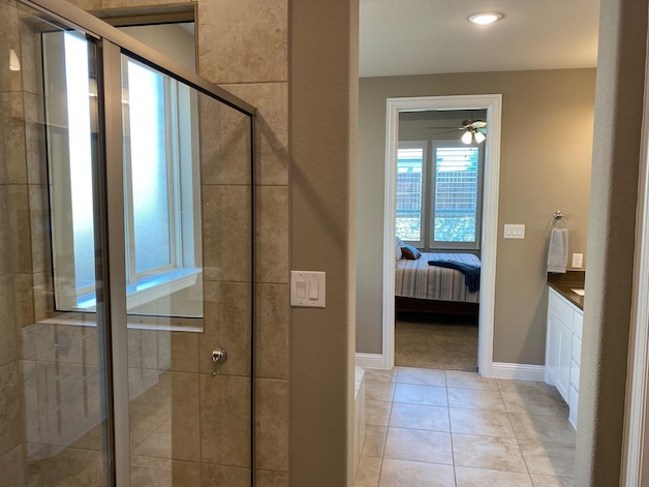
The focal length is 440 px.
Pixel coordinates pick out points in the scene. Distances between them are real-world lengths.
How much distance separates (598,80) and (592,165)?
281 millimetres

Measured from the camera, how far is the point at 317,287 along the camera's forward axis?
1.47 metres

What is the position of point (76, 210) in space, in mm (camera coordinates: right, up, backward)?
(-654, 87, -1166)

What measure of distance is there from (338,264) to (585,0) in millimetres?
2114

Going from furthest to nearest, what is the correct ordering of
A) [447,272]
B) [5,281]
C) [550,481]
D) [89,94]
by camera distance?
[447,272] → [550,481] → [5,281] → [89,94]

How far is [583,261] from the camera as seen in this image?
370cm

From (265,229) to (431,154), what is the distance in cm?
663

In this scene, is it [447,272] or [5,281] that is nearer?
[5,281]

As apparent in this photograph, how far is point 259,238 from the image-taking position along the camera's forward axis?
4.91 ft

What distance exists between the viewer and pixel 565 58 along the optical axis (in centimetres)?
334

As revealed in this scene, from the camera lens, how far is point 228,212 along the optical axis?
1514 millimetres

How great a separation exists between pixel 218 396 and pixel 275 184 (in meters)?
0.77

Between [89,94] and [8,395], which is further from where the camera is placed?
[8,395]

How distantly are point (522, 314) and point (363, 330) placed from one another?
55.3 inches

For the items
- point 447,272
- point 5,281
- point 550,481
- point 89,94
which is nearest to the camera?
point 89,94

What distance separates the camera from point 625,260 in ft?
4.48

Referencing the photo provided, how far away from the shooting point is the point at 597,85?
146cm

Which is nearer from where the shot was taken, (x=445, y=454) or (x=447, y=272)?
(x=445, y=454)

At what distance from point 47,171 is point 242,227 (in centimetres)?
59

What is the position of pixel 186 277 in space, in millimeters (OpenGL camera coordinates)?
(-480, -119, -1535)

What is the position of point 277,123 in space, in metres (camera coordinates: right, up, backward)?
(-0.16, 0.40, -1.46)

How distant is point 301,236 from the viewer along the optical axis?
4.84ft

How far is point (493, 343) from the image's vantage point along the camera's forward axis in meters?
3.90
